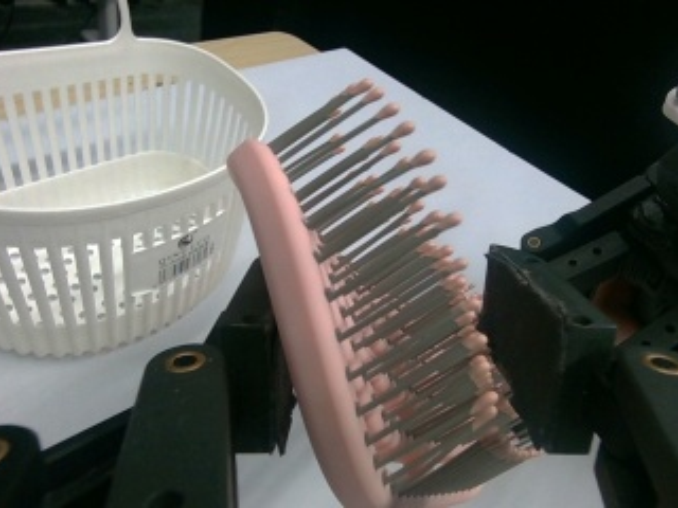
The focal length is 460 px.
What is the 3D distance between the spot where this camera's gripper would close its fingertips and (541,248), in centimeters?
9.1

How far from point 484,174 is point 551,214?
0.253 ft

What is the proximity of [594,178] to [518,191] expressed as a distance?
0.89m

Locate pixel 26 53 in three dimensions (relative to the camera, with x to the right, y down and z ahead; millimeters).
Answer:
(-140, -90, 209)

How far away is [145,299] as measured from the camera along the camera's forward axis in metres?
0.21

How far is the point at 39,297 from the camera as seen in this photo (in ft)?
0.59

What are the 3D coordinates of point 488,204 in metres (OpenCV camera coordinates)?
(0.141, -0.047, 0.428)

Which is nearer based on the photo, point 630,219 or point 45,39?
point 630,219

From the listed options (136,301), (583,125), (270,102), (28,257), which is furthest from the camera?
(583,125)

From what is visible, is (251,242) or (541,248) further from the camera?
(251,242)

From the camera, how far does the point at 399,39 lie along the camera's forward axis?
4.298 feet

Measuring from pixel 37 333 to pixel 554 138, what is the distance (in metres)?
1.26

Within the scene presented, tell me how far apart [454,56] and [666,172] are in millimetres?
1245

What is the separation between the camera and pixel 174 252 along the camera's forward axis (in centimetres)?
20.1

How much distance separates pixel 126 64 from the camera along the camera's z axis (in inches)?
9.70

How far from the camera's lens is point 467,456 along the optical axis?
0.10 metres

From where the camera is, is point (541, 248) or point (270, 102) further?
point (270, 102)

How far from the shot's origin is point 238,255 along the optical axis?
0.978ft

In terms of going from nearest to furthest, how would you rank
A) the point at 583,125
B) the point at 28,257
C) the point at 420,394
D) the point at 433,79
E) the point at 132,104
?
1. the point at 420,394
2. the point at 28,257
3. the point at 132,104
4. the point at 583,125
5. the point at 433,79

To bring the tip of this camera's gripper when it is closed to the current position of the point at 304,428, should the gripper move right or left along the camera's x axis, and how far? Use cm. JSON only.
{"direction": "left", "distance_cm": 3.1}

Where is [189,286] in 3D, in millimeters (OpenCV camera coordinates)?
(-74, 16, 232)

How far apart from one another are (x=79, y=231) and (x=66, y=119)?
0.12 meters

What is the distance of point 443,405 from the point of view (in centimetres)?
8.8

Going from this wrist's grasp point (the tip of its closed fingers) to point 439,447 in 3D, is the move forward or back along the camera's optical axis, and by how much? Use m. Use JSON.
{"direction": "back", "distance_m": 0.025}

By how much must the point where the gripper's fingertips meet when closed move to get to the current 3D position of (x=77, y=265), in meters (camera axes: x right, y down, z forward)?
(-0.111, -0.003, 0.061)

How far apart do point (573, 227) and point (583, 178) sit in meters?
1.18

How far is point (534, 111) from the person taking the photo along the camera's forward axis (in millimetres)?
1200
